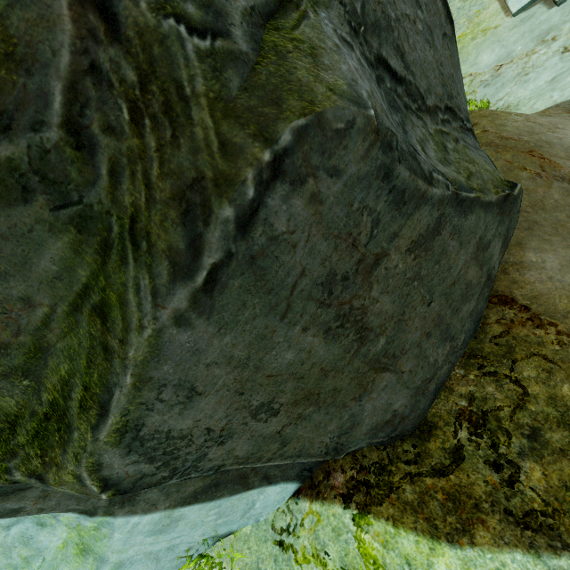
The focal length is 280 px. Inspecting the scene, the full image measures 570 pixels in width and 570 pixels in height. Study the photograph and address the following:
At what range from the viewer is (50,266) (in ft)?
2.88

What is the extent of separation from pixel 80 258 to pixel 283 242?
24.6 inches

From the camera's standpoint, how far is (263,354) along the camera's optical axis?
1107 millimetres

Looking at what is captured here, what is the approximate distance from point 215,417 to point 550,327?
255 cm

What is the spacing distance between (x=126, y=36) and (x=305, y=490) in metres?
2.78

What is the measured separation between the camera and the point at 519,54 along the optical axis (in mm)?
6469

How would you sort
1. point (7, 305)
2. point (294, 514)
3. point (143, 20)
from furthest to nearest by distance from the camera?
1. point (294, 514)
2. point (7, 305)
3. point (143, 20)

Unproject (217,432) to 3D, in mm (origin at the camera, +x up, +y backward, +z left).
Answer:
(-624, -1206, 285)

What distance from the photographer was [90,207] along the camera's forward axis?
0.83 metres

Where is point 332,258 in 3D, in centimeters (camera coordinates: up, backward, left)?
(10, -106, -18)

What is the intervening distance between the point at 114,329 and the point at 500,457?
2.44 m

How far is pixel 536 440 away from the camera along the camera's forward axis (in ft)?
6.24

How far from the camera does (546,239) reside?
2.61m

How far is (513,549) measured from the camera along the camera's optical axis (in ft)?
5.70

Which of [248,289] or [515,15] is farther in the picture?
[515,15]

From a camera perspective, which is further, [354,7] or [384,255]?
[354,7]

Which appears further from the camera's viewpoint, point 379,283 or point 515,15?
point 515,15

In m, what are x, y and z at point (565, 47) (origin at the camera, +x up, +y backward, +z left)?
(4.67, -5.61, -5.53)

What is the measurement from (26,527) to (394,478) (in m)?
2.42

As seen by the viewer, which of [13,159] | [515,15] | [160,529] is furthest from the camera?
[515,15]

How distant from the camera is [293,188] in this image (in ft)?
2.78

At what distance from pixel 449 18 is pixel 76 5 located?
270cm

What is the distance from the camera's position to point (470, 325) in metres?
2.01
